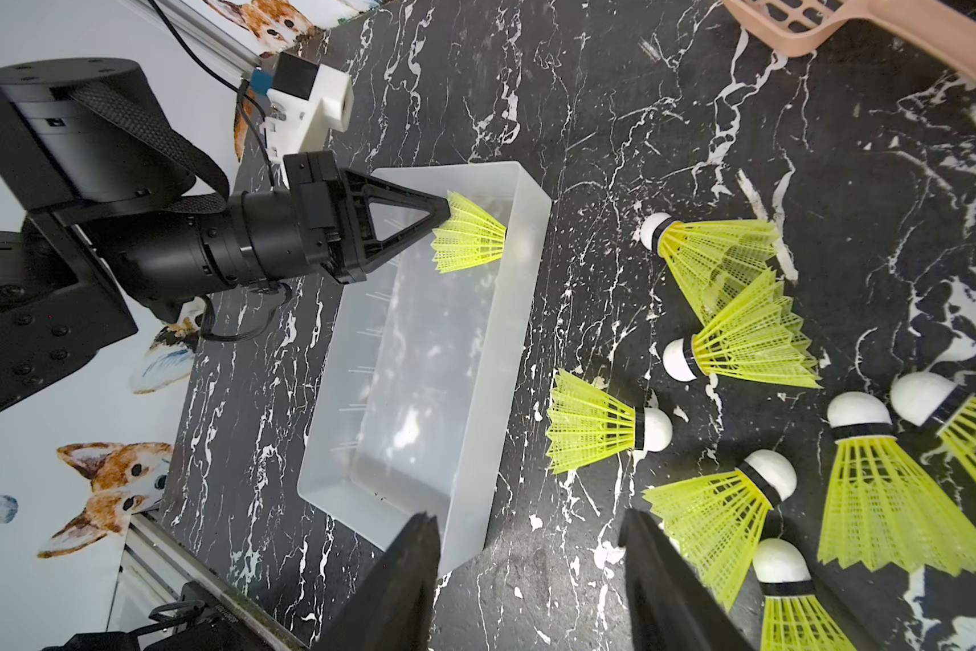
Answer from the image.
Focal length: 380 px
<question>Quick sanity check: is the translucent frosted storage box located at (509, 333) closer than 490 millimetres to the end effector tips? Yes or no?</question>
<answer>yes</answer>
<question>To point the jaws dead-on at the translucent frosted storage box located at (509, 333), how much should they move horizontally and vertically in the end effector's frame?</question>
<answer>20 millimetres left, 61 millimetres down</answer>
